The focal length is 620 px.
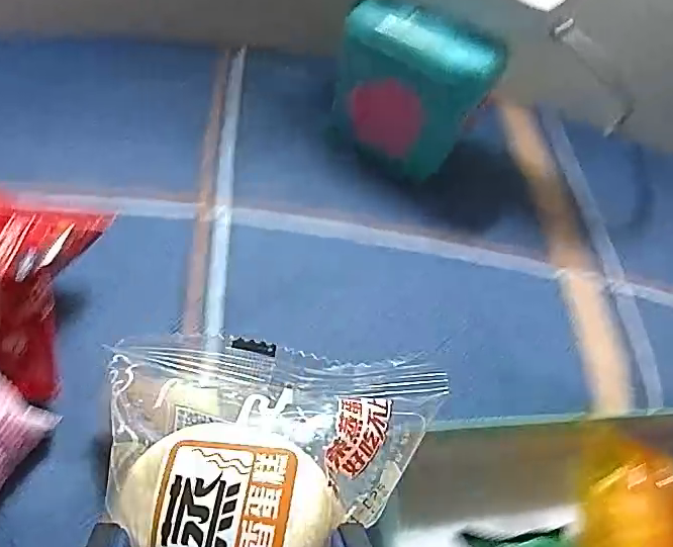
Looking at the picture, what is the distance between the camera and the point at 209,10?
15.06 inches

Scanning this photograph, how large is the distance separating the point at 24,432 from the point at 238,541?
131 mm

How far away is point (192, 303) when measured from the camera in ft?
0.87

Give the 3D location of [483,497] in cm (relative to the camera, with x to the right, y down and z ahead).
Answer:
(6.4, 9.0, 24.3)

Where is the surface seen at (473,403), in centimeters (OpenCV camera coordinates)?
(6.3, 5.7, 27.4)

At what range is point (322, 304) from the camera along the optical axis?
28.5cm

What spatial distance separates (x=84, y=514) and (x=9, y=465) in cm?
3.3

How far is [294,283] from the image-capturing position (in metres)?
0.29

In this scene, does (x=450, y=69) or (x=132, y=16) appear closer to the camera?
(x=450, y=69)

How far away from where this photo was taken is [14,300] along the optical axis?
0.681ft

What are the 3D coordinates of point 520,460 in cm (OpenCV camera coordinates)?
(8.2, 7.7, 25.4)

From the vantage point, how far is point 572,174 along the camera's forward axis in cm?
42.0

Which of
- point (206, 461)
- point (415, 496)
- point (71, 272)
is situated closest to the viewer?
point (206, 461)

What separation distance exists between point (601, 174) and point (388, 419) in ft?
1.21

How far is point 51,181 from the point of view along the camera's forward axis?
0.29 m

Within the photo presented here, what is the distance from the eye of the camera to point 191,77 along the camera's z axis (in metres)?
0.37

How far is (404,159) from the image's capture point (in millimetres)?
352

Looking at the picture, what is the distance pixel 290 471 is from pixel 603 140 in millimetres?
451

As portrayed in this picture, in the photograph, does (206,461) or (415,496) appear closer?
(206,461)

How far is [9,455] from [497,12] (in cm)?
30.8

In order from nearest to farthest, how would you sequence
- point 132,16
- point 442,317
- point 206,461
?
point 206,461 < point 442,317 < point 132,16

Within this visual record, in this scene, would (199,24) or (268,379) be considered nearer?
(268,379)
